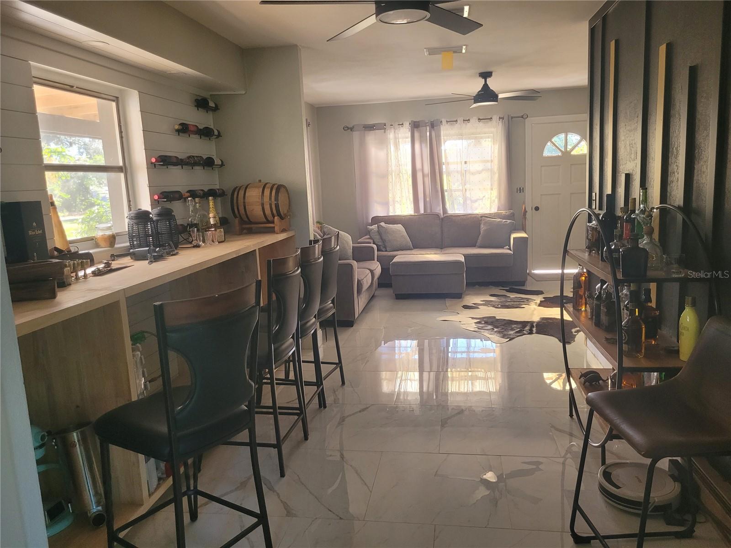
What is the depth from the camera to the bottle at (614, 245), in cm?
250.1
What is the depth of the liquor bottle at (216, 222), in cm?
424.5
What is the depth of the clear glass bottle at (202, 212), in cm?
412.0
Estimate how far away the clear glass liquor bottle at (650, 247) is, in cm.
240.8
